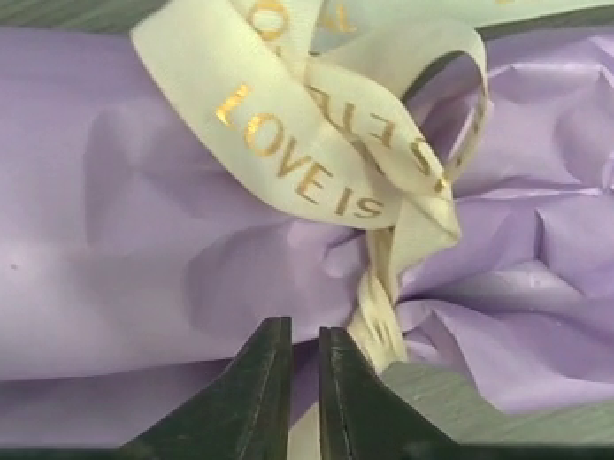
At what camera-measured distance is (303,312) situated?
0.174 metres

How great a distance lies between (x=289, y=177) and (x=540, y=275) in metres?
0.088

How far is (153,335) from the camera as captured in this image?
0.160 meters

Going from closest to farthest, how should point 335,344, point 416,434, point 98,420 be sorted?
point 416,434, point 335,344, point 98,420

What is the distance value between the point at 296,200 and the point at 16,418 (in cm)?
9.6

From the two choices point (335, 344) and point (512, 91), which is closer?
point (335, 344)

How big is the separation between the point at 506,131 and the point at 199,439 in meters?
0.122

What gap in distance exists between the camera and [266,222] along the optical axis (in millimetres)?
167

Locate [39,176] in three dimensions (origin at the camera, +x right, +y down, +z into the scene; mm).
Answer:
(-58, -12, 152)

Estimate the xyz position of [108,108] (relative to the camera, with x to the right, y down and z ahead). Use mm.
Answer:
(-45, -27, 158)

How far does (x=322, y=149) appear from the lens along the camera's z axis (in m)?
0.160

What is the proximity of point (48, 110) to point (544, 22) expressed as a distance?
162 millimetres

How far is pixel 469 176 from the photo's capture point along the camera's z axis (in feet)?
0.588

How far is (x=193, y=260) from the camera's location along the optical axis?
0.161 meters

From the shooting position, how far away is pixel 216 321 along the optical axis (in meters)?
0.165

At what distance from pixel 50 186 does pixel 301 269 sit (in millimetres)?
62

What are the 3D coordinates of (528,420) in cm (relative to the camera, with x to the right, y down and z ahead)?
(7.6, 6.6, 23.5)

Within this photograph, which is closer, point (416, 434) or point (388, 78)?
point (416, 434)

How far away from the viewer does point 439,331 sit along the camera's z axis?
17.3cm

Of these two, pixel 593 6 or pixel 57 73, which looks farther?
pixel 593 6

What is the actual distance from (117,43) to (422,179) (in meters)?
0.082

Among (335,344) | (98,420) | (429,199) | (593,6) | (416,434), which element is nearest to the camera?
(416,434)

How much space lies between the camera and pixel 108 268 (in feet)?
0.509
